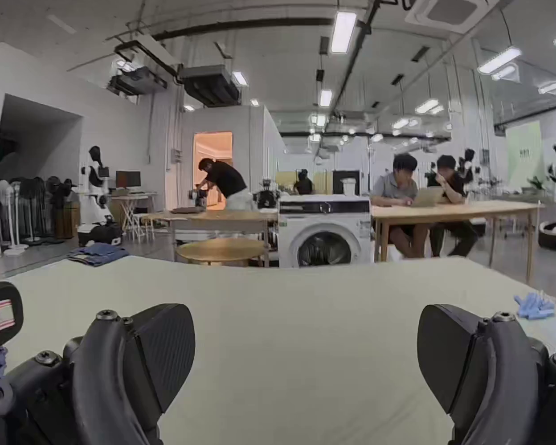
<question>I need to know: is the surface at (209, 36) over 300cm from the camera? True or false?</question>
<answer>true</answer>
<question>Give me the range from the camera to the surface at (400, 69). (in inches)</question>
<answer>281.0in</answer>
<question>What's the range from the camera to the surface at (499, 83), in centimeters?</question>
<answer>517.7cm</answer>
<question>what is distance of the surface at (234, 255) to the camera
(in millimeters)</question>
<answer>1847mm</answer>
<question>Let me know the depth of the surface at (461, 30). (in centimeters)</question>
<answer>226.4cm</answer>
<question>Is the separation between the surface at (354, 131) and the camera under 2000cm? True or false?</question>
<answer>true</answer>
